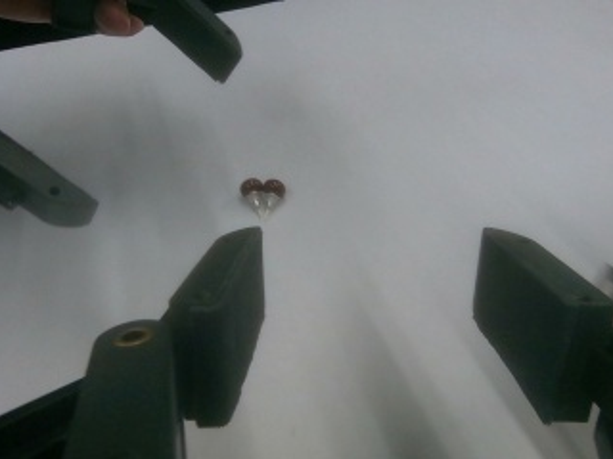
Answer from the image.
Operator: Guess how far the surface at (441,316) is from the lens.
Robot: About 161mm.
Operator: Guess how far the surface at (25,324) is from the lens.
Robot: About 176mm.
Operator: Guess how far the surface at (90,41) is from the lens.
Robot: About 344mm.
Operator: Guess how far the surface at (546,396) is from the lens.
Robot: About 69mm.
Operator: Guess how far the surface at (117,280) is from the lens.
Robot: About 187mm.
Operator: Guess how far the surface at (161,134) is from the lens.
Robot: About 256mm.
